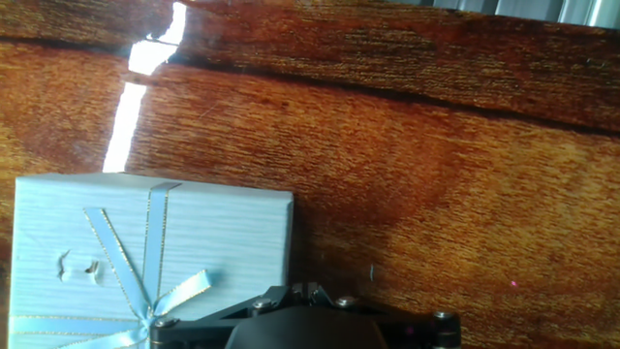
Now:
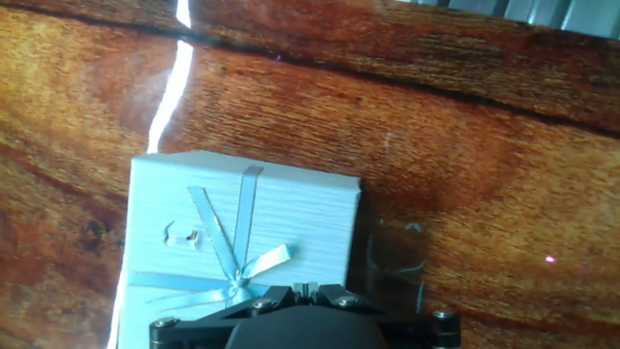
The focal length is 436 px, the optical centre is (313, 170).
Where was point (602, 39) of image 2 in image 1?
[538, 22]
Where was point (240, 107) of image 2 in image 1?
[156, 121]
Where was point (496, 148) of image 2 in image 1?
[436, 149]
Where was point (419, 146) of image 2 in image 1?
[355, 153]
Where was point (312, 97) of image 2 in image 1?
[234, 105]
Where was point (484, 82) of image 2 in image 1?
[417, 78]
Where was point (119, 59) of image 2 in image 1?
[24, 77]
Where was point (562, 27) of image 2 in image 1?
[495, 13]
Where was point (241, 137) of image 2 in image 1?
[159, 155]
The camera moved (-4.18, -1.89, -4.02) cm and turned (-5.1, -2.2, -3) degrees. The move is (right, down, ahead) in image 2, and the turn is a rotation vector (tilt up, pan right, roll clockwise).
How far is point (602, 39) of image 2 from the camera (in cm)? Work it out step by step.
In image 1: (538, 22)
Lens distortion: small
Without the rotation = (538, 22) rotated by (5.1, 2.2, 3) degrees = (577, -13)
Parallax in y = -13 - 39 = -52 px
Pixels from centre = -13 - 170 = -183 px
Depth = (focal length × move down - pixels from centre × move ahead) / parallax = (436 × (-1.89) - (-183) × (-4.02)) / (-52) = (-824.04 - 735.66) / (-52) = -1559.7 / (-52) = 30.0 cm
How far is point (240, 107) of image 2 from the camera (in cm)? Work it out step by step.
In image 1: (156, 121)
Lens distortion: small
Without the rotation = (156, 121) rotated by (5.1, 2.2, 3) degrees = (176, 74)
Parallax in x = 176 - 240 = -64 px
Pixels from centre = 176 - 313 = -137 px
Depth = (focal length × move right - pixels from centre × move ahead) / parallax = (436 × (-4.18) - (-137) × (-4.02)) / (-64) = (-1822.48 - 550.74) / (-64) = -2373.22 / (-64) = 37.1 cm
